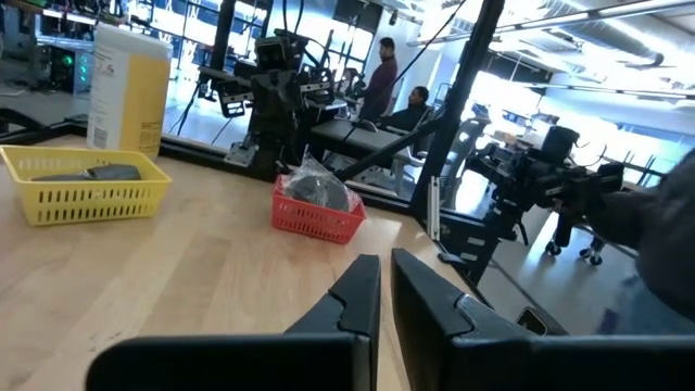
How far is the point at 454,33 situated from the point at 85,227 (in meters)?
4.217

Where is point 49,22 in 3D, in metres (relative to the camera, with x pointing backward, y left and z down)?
(-3.507, 3.031, -1.782)

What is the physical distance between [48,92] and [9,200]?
412.4cm

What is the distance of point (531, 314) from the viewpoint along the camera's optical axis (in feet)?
1.422

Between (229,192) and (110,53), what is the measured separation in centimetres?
27.8

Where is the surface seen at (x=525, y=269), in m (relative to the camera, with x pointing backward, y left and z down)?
(-3.047, -1.521, 0.615)

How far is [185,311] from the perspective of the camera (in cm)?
33.0

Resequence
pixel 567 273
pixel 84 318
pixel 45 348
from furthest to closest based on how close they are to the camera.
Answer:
pixel 567 273 > pixel 84 318 > pixel 45 348

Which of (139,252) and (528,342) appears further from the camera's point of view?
(139,252)

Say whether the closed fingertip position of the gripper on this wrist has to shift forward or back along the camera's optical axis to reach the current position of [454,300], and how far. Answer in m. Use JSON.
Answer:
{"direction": "back", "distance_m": 0.039}

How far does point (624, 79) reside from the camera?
154.94 inches

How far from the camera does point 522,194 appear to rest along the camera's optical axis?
2.755ft

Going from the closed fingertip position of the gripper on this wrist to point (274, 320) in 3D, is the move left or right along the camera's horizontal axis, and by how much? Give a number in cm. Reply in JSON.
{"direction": "left", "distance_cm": 8.7}

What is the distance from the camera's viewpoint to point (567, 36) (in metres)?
3.997

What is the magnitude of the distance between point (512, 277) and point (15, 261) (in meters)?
3.021

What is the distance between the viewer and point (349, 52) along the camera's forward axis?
3789 mm

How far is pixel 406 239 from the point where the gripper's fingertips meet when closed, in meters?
0.581

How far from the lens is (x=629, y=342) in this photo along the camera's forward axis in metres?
0.035

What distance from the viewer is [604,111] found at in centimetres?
397.9

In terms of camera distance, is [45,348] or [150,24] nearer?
[45,348]

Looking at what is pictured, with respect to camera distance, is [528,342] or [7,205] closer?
[528,342]

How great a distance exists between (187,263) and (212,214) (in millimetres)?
141

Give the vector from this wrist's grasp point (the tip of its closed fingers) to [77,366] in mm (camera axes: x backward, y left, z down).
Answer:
(-139, 205, 101)

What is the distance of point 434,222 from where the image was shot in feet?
2.463

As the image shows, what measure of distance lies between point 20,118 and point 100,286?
17.83 inches

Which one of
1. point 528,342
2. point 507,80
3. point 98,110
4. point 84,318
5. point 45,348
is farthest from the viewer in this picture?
point 507,80

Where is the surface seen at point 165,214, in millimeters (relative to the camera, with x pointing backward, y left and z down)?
(-487, 257, 21)
